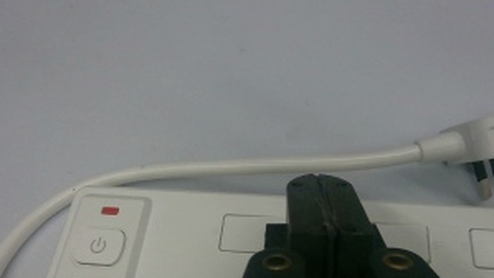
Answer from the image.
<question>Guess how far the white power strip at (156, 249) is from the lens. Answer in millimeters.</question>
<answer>130</answer>
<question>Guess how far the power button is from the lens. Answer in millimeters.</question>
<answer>130</answer>
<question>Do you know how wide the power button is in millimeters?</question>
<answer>13</answer>
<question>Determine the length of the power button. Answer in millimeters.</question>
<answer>18</answer>
